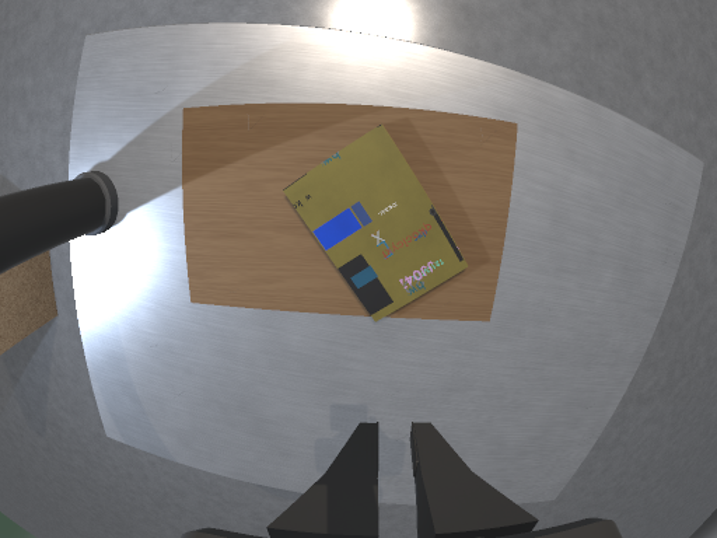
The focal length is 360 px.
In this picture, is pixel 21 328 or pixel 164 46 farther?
pixel 21 328

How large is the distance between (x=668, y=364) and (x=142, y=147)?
2.026 metres

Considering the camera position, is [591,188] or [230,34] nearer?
[230,34]

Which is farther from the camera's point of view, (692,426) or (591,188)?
(692,426)

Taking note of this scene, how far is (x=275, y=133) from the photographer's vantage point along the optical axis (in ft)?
1.251

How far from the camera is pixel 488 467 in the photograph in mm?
541

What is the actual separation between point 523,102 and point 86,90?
577 mm

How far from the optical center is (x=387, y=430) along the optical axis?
0.510 m

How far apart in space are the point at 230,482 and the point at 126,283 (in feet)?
4.701

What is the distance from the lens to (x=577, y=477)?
142.7cm

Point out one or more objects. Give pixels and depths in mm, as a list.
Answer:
- book (377, 223): 398 mm

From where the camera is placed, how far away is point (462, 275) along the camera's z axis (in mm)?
430

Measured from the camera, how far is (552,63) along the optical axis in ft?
2.858

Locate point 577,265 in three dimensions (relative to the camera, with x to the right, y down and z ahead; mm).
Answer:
(296, -5, 424)

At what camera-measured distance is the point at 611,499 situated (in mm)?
1535

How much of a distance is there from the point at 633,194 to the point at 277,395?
58.6 cm

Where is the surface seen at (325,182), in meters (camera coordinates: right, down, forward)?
(-0.036, -0.094, 0.385)

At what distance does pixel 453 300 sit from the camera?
1.446ft
